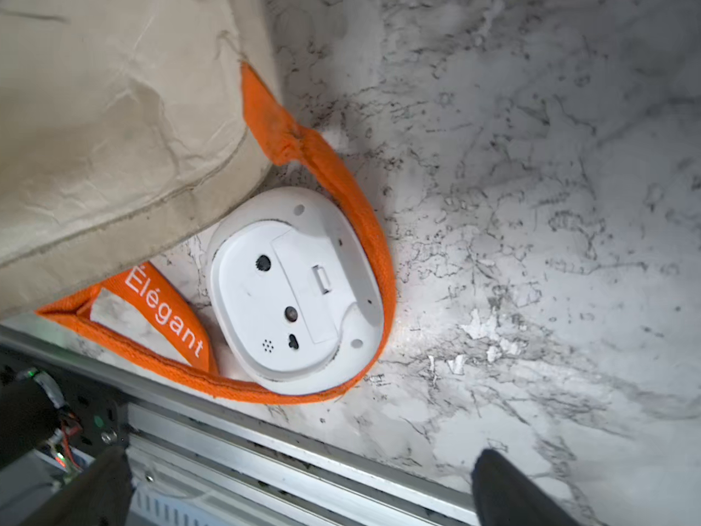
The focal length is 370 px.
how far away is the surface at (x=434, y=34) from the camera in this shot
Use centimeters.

19.3

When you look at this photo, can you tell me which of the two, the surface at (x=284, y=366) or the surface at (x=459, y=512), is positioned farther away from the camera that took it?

surface at (x=459, y=512)

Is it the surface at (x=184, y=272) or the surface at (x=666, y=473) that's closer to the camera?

surface at (x=666, y=473)

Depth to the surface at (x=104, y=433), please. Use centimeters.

29.9

